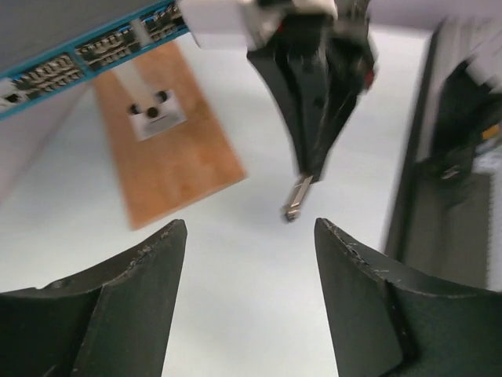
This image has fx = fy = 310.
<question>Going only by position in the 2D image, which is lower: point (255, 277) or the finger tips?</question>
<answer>point (255, 277)</answer>
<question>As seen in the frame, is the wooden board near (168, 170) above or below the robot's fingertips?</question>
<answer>above</answer>
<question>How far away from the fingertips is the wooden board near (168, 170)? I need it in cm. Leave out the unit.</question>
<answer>43.8</answer>
